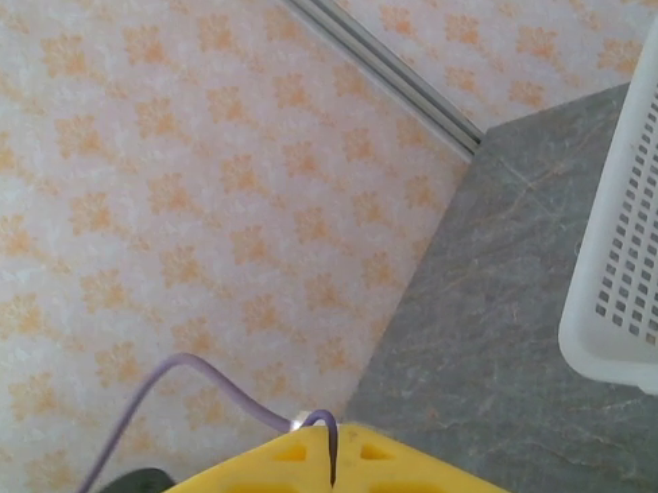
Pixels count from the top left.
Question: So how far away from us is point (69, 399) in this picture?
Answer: ~24.3 inches

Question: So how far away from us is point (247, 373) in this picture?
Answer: ~27.7 inches

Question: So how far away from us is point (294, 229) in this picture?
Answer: ~29.0 inches

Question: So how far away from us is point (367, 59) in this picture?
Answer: ~30.0 inches

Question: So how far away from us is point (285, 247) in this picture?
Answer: ~28.8 inches

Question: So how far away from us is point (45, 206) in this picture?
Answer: ~24.1 inches

